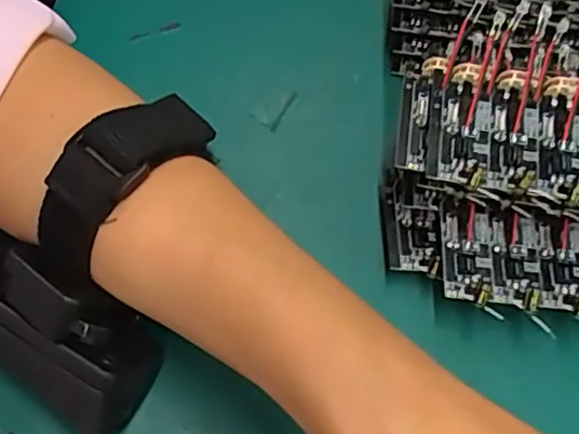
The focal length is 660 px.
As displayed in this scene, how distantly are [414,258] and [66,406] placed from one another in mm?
127

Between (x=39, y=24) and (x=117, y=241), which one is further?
(x=39, y=24)

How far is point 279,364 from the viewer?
0.16m

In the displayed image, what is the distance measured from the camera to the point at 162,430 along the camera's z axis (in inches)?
8.37

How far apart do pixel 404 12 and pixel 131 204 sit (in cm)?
16.7

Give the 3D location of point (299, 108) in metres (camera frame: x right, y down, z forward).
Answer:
(0.007, -0.086, 0.519)

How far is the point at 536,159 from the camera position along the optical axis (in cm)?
22.9

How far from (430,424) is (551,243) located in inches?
4.54

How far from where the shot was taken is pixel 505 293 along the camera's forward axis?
23.2 cm

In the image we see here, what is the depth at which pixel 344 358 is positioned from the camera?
0.16 m

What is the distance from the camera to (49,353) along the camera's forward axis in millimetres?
190

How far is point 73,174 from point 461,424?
0.385ft

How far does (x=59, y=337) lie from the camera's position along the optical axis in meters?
0.19

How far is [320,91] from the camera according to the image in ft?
1.66

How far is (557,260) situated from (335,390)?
0.12 metres

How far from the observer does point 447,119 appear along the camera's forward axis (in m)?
0.23

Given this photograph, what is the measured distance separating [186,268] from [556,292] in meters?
0.13

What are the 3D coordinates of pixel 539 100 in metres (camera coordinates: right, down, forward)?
(0.085, -0.041, 0.238)

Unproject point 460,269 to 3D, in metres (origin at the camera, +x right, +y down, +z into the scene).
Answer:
(0.056, 0.017, 0.234)

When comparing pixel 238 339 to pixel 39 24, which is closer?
pixel 238 339
